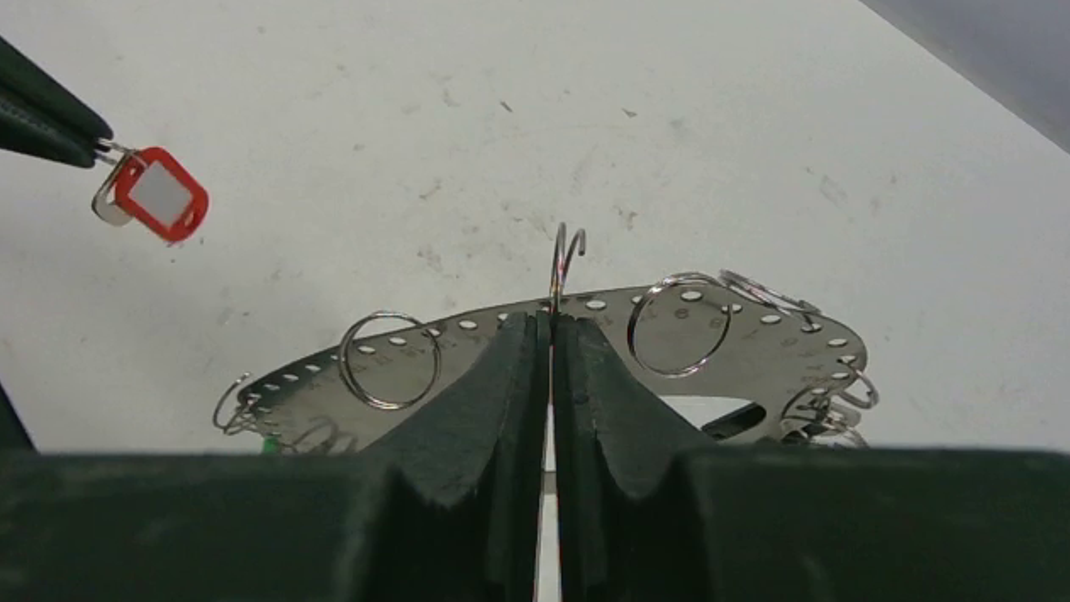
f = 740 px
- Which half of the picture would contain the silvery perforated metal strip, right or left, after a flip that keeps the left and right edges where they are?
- right
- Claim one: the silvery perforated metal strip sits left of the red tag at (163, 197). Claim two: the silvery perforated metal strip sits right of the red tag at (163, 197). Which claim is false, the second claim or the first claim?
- the first claim
